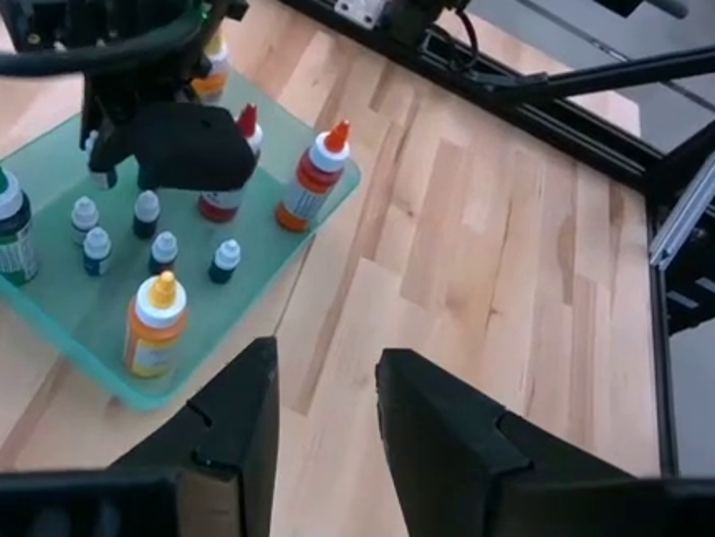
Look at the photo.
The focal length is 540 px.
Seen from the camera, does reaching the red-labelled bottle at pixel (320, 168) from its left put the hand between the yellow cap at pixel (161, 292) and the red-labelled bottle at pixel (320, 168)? Yes.
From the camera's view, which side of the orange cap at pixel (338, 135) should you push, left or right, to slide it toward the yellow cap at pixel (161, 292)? Right.
